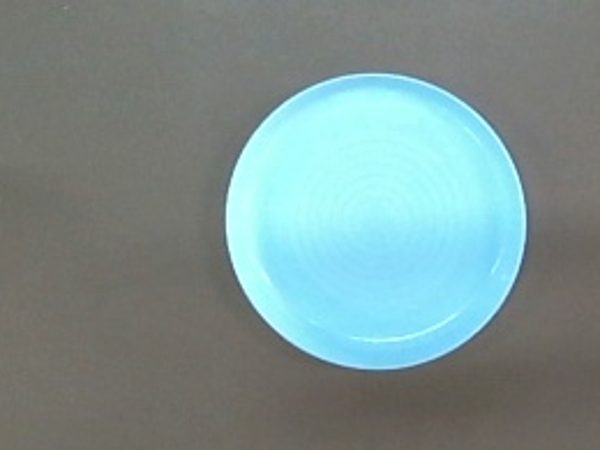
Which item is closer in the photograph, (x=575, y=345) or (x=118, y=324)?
(x=575, y=345)

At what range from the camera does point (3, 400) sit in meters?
0.625

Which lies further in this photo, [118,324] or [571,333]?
[118,324]

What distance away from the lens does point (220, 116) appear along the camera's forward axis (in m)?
0.571

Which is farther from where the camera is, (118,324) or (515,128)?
(118,324)

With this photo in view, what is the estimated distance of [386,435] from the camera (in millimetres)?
593

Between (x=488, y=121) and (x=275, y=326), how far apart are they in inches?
7.30

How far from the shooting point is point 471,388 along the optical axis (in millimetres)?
580

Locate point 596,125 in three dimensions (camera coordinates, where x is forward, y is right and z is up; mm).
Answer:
(540, 183, 62)

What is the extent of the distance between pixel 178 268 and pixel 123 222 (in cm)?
4.5

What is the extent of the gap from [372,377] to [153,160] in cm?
19.7

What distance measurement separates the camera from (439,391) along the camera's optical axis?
583 mm

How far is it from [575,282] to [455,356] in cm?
9.2

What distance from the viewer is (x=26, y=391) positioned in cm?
62.1

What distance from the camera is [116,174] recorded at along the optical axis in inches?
23.08

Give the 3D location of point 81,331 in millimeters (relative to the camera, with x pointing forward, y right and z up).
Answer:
(608, -141, -71)

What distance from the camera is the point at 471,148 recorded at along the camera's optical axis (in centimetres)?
54.5

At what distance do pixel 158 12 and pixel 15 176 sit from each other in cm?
13.9

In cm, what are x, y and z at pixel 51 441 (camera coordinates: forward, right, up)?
(62.6, -16.7, -14.9)

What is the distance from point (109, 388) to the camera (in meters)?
0.613

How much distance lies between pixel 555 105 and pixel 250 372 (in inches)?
10.32
